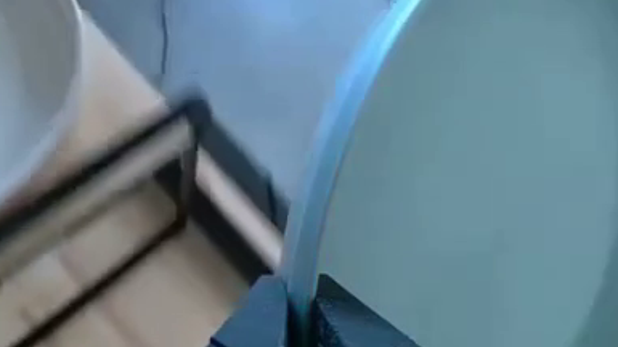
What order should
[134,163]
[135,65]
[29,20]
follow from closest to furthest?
[134,163], [29,20], [135,65]

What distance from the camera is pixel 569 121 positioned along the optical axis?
177 mm

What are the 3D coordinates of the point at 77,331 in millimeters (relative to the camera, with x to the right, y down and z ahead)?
(-163, 111, 344)

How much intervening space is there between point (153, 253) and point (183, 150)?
0.148 metres

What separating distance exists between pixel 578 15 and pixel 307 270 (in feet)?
0.397

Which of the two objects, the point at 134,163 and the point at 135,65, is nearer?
the point at 134,163

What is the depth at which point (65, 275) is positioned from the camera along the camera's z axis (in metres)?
0.356

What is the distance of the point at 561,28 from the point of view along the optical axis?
0.161m

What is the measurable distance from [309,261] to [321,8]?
172.0cm

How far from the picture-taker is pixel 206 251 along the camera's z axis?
15.67 inches

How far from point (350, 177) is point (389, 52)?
0.105 feet

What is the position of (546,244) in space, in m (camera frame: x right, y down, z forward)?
(0.080, 0.025, 0.187)

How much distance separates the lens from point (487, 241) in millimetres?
170

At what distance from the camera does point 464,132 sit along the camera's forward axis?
150 mm

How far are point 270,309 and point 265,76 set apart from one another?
4.913ft

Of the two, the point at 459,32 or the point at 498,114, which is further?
the point at 498,114

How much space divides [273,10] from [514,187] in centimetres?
158.7

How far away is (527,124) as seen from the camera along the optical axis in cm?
16.6

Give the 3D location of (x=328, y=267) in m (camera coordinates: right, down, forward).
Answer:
(0.004, 0.022, 0.123)

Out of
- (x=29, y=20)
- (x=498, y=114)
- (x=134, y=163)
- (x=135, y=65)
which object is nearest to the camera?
(x=498, y=114)

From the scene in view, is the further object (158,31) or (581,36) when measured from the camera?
(158,31)

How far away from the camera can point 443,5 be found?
12.8 centimetres

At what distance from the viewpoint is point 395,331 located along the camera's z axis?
8.0 centimetres
